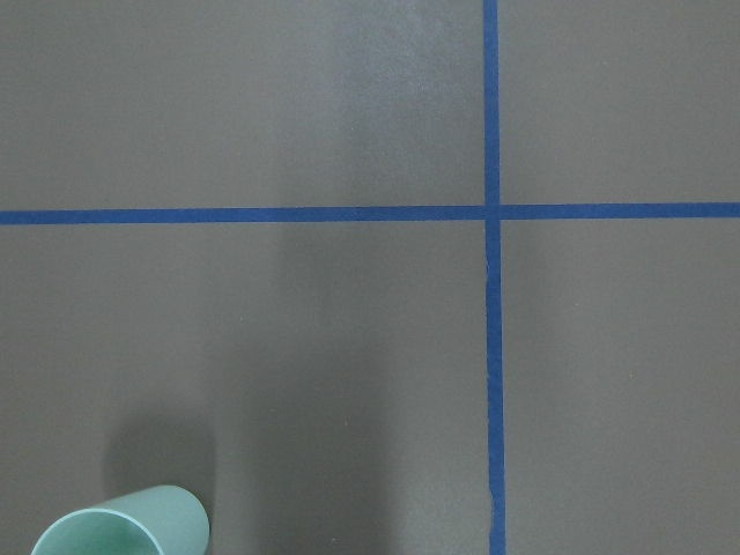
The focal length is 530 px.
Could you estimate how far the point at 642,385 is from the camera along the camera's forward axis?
13.55 inches

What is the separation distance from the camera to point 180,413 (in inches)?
14.19

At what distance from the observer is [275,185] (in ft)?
1.228

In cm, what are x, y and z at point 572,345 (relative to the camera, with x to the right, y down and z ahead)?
(13.3, 4.6, 35.0)

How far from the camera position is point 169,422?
1.182 ft

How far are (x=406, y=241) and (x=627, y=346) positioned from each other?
160 millimetres

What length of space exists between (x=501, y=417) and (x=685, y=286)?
0.148 meters

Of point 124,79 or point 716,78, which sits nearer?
point 716,78

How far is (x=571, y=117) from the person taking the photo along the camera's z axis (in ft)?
1.201

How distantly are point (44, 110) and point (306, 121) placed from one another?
0.196 meters

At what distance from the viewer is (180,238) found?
1.228 ft

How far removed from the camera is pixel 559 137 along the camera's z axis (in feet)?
1.198

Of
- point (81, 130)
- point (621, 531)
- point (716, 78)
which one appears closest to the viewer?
point (621, 531)

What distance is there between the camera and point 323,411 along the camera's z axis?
0.355 meters

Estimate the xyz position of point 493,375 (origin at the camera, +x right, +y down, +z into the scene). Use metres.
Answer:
(0.081, 0.065, 0.350)

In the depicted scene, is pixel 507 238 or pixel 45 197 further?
pixel 45 197

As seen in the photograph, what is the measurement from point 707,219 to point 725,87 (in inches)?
3.67

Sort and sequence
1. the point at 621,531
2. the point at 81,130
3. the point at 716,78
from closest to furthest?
the point at 621,531 → the point at 716,78 → the point at 81,130

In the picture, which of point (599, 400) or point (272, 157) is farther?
point (272, 157)

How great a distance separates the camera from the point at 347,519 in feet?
1.135

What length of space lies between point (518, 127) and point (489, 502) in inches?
9.84

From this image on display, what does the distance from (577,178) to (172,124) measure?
11.29 inches

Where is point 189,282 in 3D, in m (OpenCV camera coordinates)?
(-0.126, 0.005, 0.370)
